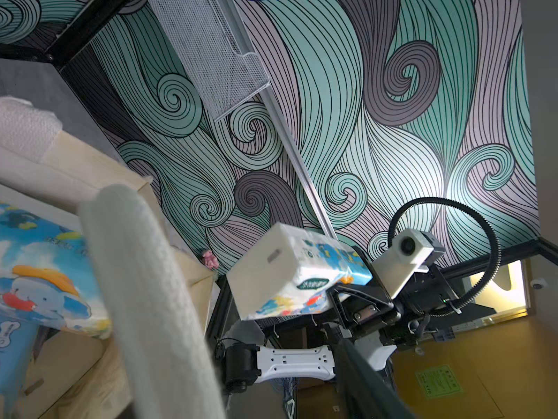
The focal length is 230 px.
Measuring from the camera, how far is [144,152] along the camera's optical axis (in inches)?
25.92

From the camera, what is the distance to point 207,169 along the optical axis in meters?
0.68

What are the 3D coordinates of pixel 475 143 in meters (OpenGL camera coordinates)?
(0.506, 0.159, -0.638)

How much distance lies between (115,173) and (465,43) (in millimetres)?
727

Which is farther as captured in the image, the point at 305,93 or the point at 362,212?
the point at 362,212

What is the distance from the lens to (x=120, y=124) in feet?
2.05

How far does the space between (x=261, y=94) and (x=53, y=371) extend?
568mm

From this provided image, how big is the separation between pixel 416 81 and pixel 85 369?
77.4 centimetres

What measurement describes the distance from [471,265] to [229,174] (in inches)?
31.36

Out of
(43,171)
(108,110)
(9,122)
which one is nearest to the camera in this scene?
(9,122)

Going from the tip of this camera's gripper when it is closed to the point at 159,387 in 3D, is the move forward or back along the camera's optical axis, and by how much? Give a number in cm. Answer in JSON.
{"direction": "back", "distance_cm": 4.3}

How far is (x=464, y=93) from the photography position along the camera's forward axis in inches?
23.23

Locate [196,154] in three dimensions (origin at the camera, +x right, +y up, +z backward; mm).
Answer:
(-240, 148, -664)

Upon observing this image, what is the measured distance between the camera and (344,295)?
0.967 feet

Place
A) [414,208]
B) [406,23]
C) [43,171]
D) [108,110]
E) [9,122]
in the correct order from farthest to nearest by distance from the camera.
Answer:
[414,208], [108,110], [406,23], [43,171], [9,122]

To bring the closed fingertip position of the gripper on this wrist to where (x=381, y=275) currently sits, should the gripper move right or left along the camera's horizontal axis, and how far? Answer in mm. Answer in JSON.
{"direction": "right", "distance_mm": 143}

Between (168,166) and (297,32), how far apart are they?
1.537ft

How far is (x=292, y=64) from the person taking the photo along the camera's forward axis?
56.3cm

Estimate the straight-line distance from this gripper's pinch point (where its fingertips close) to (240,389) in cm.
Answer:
53.2

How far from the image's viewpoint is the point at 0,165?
176mm

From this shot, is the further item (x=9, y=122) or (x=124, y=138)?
(x=124, y=138)

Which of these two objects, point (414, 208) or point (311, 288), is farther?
point (414, 208)

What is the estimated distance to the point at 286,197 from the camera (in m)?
0.72

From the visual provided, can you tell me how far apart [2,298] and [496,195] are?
972 millimetres

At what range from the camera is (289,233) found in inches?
8.62

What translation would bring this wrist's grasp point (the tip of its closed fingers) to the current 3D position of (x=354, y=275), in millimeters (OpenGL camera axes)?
(88, -16, -170)

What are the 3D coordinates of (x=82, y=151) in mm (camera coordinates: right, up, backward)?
(-175, 48, -199)
